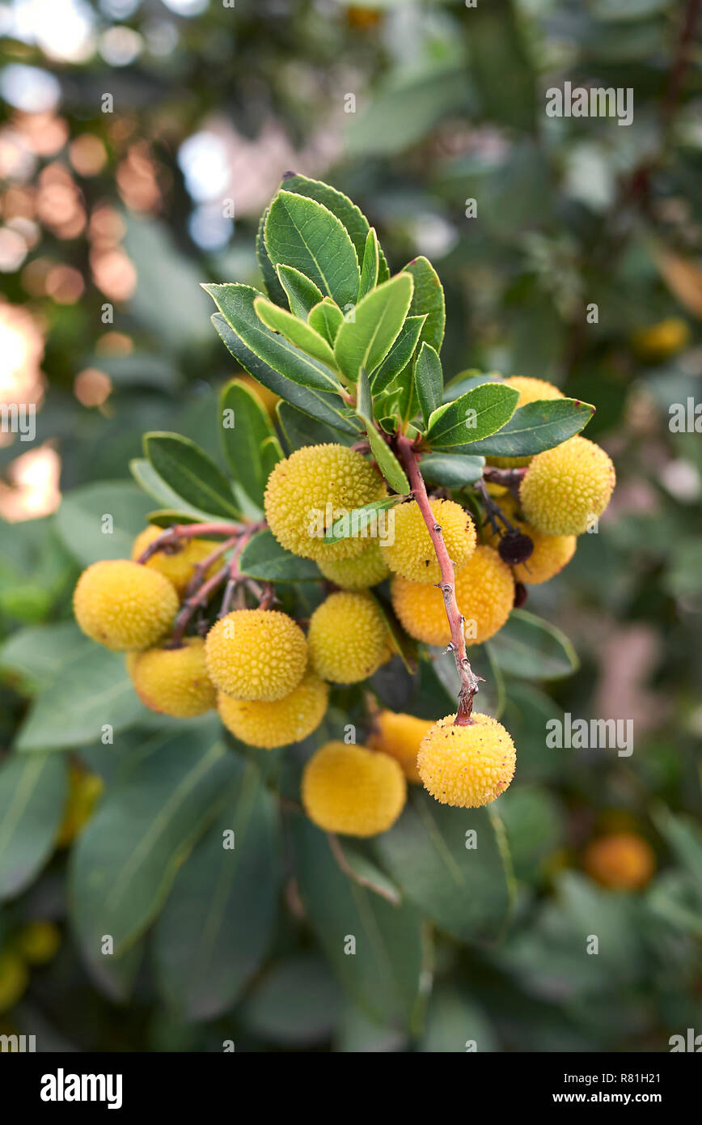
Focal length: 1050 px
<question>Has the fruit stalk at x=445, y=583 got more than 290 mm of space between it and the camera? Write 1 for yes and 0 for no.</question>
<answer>0</answer>
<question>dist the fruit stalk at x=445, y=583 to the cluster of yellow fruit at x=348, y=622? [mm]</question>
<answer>Around 35 mm.</answer>
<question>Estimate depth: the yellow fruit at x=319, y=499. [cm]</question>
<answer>Around 16.6 cm.</answer>
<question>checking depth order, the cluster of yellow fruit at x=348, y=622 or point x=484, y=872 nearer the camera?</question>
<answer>The cluster of yellow fruit at x=348, y=622.</answer>
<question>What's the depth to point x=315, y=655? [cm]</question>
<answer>Around 18.5 cm.</answer>
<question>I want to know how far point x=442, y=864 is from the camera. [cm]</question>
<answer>Around 23.0 cm.</answer>
